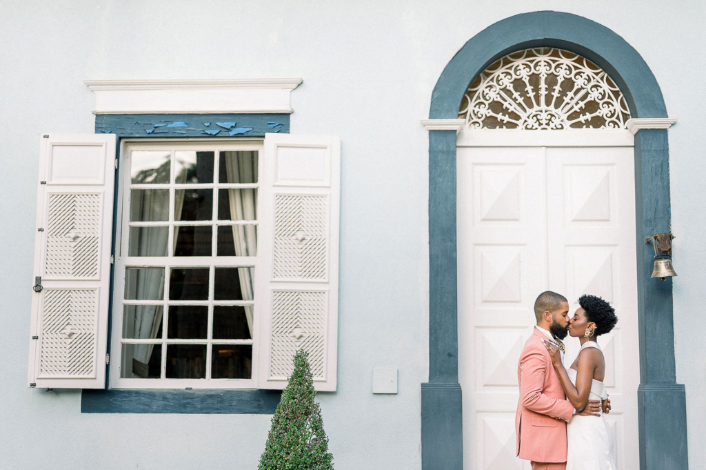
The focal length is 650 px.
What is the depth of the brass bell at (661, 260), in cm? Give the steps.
Edges: (659, 233), (664, 280)
Actual span ≈ 32.8 cm
Span in the image = √((664 − 659)² + (280 − 233)²) = 47 px
Distance from the camera = focal length × actual span / span in the image = 650 × 32.8 / 47 = 453.6 cm
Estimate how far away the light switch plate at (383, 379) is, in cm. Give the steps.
Edges: (384, 367), (384, 393)
Actual span ≈ 18.5 cm
Span in the image = 393 − 367 = 26 px
Distance from the camera = focal length × actual span / span in the image = 650 × 18.5 / 26 = 462.5 cm
